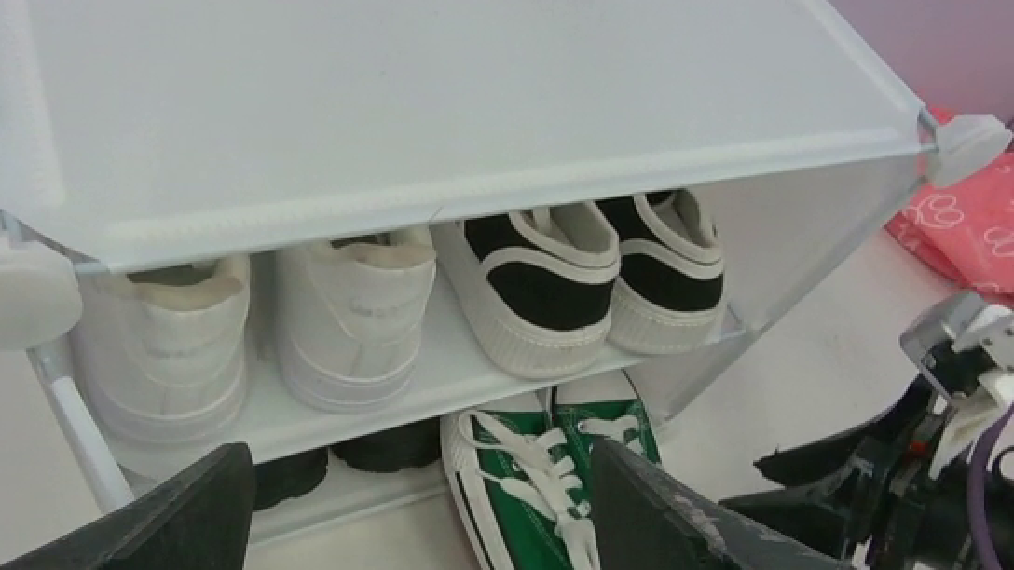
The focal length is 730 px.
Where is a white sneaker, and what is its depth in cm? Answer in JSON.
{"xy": [353, 297], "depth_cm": 30.7}
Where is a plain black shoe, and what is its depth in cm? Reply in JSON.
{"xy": [407, 446], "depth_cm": 49.1}
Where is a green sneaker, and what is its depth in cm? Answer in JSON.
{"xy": [519, 492], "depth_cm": 46.7}
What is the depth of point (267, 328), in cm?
35.9
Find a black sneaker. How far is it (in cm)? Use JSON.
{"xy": [532, 276], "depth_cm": 37.2}
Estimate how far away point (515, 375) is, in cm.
39.7
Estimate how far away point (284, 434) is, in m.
0.35
